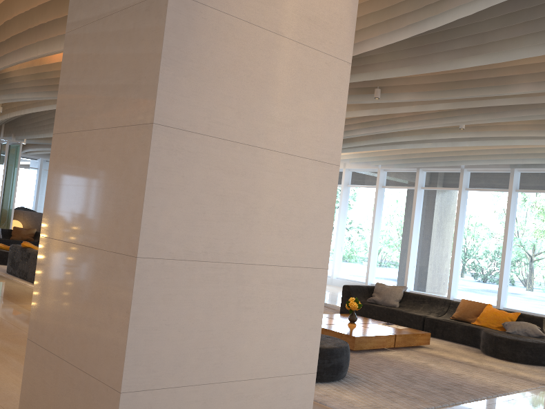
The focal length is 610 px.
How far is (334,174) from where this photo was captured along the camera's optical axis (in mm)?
3662

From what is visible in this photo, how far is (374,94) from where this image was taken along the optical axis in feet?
28.9

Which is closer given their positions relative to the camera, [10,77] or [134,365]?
[134,365]

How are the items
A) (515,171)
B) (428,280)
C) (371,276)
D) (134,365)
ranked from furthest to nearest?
(371,276) → (428,280) → (515,171) → (134,365)

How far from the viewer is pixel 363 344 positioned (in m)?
7.69

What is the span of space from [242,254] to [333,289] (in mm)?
13642

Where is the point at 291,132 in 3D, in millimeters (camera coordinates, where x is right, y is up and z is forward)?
(107, 402, 3432)

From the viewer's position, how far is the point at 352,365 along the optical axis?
6873mm

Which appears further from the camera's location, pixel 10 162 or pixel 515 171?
pixel 10 162

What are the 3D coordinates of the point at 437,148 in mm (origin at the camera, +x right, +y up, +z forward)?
(3953, 1354, 14487)

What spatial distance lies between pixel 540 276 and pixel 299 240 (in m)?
11.6

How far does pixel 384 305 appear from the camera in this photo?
35.7ft

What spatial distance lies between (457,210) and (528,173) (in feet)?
6.47

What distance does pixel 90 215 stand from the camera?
131 inches

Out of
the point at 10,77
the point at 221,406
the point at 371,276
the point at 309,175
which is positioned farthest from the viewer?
the point at 371,276

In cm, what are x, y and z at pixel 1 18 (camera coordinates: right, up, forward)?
(-362, 247, 857)

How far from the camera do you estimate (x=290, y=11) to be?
133 inches

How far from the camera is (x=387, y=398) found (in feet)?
18.3

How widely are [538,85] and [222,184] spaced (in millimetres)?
5582

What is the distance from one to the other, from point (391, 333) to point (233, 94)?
580 centimetres

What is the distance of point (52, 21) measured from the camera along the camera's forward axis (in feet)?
27.0

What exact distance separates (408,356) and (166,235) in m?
5.59

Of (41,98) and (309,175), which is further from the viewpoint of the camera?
(41,98)
